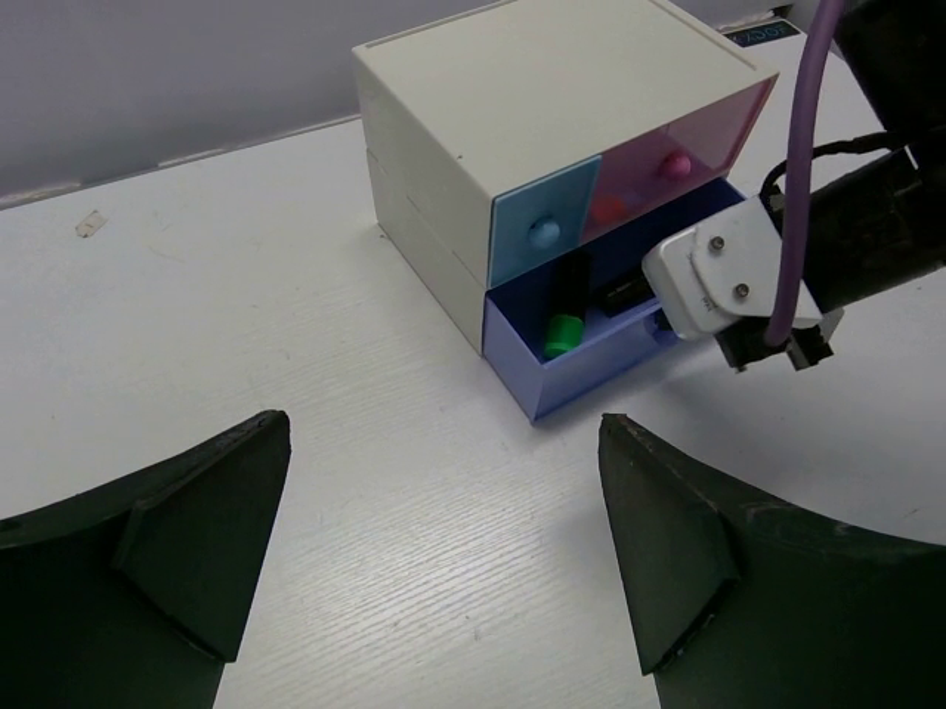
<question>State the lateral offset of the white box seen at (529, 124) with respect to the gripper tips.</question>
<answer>Roughly 4.4 centimetres right.</answer>
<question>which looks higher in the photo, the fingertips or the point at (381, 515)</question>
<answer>In the photo, the fingertips appear higher than the point at (381, 515).</answer>
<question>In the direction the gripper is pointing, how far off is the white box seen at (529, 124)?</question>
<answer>Around 24.6 centimetres to go.</answer>
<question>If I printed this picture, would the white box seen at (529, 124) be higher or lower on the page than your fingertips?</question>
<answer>The white box seen at (529, 124) is higher in the picture.</answer>
